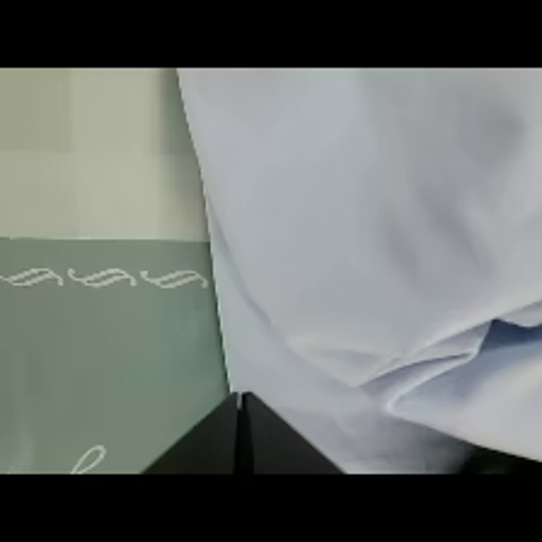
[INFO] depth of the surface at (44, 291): 27.8 centimetres
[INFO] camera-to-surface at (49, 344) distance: 28.5 centimetres
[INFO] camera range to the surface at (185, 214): 27.8 centimetres
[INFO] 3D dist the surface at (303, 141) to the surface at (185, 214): 6.8 centimetres
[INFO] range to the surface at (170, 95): 26.3 centimetres
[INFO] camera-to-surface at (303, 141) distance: 26.6 centimetres
